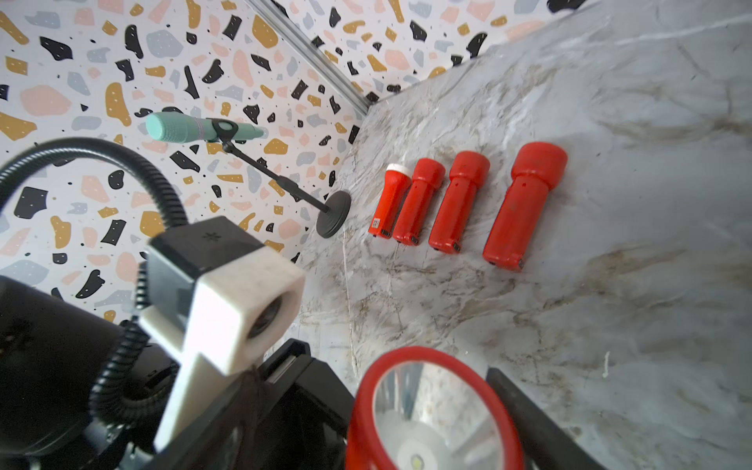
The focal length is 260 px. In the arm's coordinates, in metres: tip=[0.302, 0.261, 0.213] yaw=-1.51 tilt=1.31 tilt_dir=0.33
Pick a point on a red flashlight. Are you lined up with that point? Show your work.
Red flashlight: pixel (539, 165)
Spot straight below the gripper: (557, 440)
Offset right in the picture: about 0.083 m, after correcting for the viewing angle (in raw pixels, the point is left of the landing spot)
Offset up in the picture: about 0.193 m
Picture right, in the arm's axes = (cos(yaw), sin(yaw)) = (cos(-1.51), sin(-1.51)) = (0.061, -0.998)
Picture up, in the arm's axes = (-sin(yaw), cos(yaw)) = (0.998, 0.061)
Move = offset right * picture right + offset up * picture up = 0.083 * (0.061, -0.998) + 0.193 * (0.998, 0.061) = (0.198, -0.071) m
New position = tip + move = (0.302, 0.261) + (0.198, -0.071) = (0.500, 0.190) m
Distance to move = sqrt(0.198^2 + (-0.071)^2) = 0.210 m
Lined up (within 0.02 m)? 0.210 >= 0.02, so no
